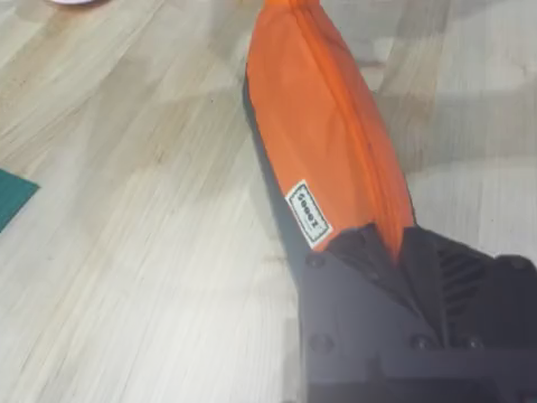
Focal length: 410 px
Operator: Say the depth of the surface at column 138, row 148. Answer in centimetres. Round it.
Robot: 32
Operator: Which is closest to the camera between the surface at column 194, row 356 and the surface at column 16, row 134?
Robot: surface at column 194, row 356
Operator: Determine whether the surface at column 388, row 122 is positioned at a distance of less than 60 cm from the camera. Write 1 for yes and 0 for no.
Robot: 1
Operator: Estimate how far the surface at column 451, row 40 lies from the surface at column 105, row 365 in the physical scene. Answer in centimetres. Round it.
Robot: 39
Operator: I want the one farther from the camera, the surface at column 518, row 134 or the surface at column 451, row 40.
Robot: surface at column 451, row 40
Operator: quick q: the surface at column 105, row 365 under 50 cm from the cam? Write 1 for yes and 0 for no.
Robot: 1
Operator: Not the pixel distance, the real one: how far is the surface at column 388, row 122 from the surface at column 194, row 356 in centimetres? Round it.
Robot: 23
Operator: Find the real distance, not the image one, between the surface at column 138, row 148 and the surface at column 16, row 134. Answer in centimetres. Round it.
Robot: 10
